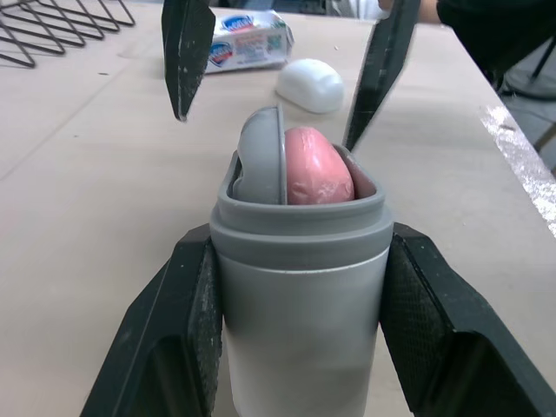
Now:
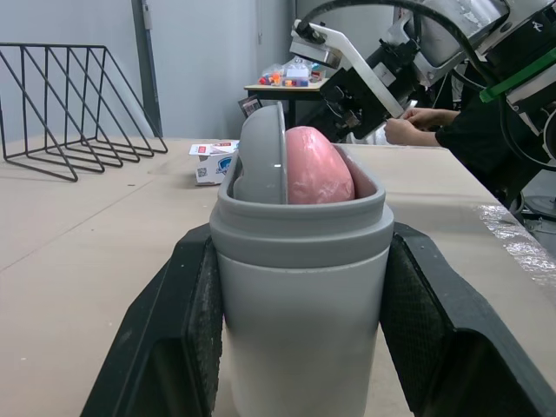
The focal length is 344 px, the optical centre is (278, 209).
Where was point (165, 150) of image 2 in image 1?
[132, 22]
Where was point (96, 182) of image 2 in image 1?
[59, 68]
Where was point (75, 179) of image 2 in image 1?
[31, 64]
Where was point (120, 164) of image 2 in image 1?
[81, 42]
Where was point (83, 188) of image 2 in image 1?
[46, 78]
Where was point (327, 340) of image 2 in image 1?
moved
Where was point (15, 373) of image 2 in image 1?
[49, 306]
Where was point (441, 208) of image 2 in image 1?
[445, 111]
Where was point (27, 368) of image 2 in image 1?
[59, 301]
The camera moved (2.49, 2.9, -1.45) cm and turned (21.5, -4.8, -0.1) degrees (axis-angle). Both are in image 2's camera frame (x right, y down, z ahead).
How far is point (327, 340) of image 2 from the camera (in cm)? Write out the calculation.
Match in image 1: it moved, so can't triangulate
Estimated depth ≈ 7.5 cm
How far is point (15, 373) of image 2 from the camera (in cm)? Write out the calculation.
Match in image 1: (49, 306)
Lens distortion: small
With the camera's turn undone = (49, 306) rotated by (-21.5, 4.8, 0.1) degrees = (48, 459)
Parallax in y = 459 - 373 = 86 px
Pixels from centre = 459 - 209 = 250 px
Depth = (focal length · move down - pixels from centre · move ahead) / parallax = (344 · 2.9 - 250 · (-1.45)) / 86 = (997.6 - (-362.5)) / 86 = 1360.1 / 86 = 15.8 cm
